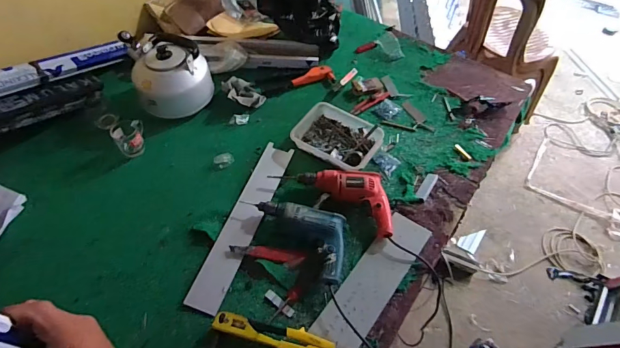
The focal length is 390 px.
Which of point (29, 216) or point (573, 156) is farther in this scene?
point (573, 156)

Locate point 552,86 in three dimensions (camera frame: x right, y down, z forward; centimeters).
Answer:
(149.0, -54.0, 238.9)

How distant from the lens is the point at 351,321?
0.800 meters

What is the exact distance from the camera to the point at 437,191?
1.006m

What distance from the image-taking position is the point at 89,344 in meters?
0.337

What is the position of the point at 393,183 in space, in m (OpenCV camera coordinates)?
(0.219, 0.026, 1.015)

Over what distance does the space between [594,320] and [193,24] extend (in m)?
1.795

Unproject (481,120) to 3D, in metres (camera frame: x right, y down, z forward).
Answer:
(0.510, -0.159, 1.152)

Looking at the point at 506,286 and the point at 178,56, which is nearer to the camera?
the point at 178,56

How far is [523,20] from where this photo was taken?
1420 millimetres

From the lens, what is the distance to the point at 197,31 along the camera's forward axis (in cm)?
130.9

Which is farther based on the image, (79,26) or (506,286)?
(506,286)

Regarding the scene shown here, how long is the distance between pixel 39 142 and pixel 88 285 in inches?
16.62

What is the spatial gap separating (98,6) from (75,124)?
0.440m

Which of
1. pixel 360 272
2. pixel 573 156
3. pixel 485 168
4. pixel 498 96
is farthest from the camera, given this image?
pixel 573 156

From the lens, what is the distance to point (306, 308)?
82.1 cm

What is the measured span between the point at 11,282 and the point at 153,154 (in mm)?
416

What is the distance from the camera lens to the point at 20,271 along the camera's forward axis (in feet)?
2.792

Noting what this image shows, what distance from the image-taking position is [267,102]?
117.9 centimetres

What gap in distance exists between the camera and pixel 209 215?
93.8 centimetres

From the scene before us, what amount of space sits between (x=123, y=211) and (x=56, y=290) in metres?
0.212

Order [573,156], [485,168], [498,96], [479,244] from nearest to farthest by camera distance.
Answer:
[485,168] < [498,96] < [479,244] < [573,156]

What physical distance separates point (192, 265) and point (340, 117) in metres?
0.558
